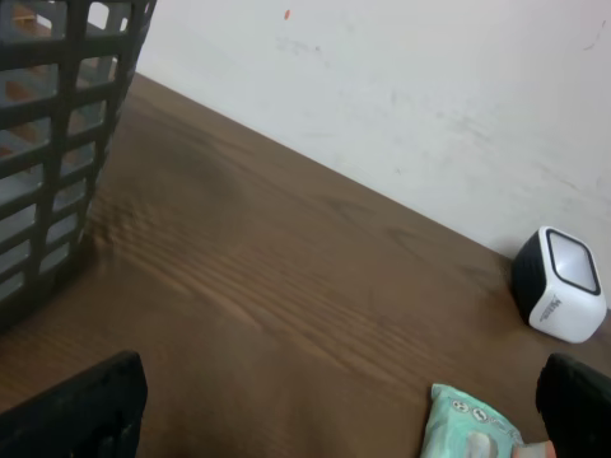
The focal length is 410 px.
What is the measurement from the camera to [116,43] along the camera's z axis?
0.587 feet

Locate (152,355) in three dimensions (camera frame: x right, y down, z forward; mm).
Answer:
(-97, 81, 270)

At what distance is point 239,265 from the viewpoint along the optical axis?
1.212 ft

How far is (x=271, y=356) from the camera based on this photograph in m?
0.304

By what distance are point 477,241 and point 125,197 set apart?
0.480 meters

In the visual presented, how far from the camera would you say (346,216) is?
0.514m

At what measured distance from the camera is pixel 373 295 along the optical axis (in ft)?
1.338

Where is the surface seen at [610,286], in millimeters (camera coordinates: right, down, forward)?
(463, 88, 587)

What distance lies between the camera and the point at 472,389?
1.157 ft

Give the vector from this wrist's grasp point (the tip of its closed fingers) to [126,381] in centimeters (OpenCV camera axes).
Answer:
(-4.7, 0.1, 0.2)

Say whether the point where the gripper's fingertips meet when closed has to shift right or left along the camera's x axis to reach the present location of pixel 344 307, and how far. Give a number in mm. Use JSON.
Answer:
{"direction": "right", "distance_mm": 29}

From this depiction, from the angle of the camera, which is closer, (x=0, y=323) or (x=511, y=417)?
(x=0, y=323)

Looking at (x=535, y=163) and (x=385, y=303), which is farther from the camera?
(x=535, y=163)

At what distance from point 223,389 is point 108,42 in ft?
0.670

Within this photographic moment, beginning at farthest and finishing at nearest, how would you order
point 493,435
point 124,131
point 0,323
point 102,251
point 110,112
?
point 124,131
point 102,251
point 493,435
point 0,323
point 110,112

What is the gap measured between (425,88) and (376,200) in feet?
0.538

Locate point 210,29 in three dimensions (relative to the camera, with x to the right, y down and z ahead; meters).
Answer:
(-0.127, -0.270, 0.570)

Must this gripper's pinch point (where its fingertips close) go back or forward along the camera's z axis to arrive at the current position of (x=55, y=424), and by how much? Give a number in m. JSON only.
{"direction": "back", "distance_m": 0.021}

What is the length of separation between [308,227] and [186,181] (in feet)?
0.451

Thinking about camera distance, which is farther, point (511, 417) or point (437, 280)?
point (437, 280)

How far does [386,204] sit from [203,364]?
381 mm

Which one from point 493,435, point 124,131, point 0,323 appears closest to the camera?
point 0,323

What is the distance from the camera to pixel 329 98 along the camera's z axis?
22.47 inches

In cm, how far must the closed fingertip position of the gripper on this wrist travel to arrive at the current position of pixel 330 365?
23.4

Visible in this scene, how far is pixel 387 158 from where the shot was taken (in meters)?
0.587

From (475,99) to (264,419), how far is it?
461 millimetres

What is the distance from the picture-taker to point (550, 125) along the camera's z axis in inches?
20.11
